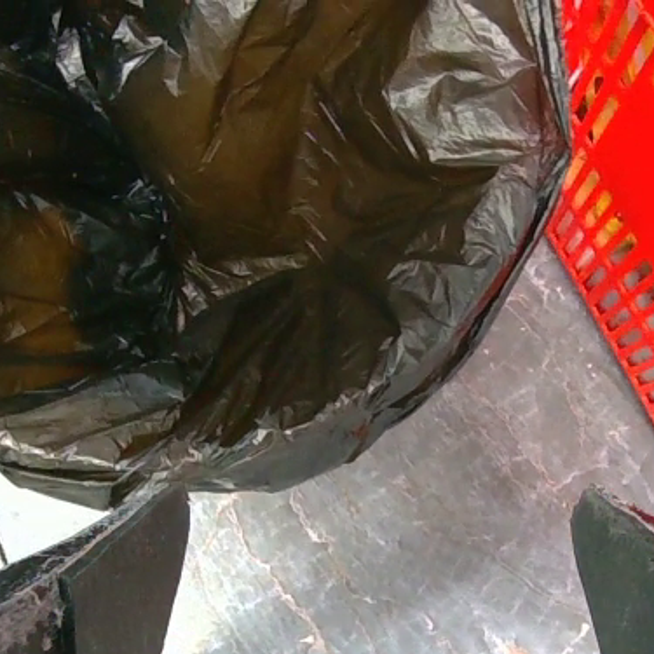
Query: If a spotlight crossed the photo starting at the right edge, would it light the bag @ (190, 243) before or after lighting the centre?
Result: after
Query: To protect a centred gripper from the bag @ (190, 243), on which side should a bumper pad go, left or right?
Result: left
